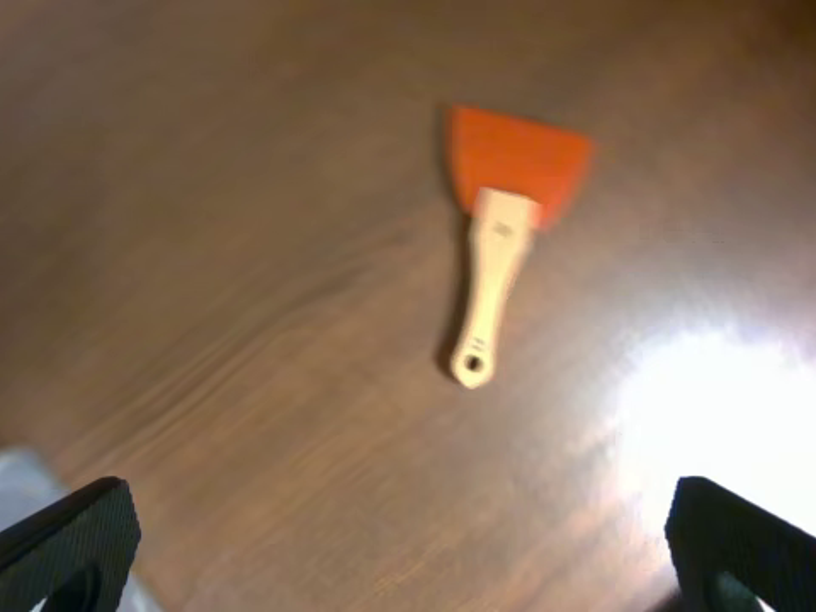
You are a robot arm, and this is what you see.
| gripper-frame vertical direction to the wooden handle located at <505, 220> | down |
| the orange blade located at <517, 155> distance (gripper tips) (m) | 0.317 |
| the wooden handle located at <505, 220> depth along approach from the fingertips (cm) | 27.9 |
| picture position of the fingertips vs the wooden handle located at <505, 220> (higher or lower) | lower |
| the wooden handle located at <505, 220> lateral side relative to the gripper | right |
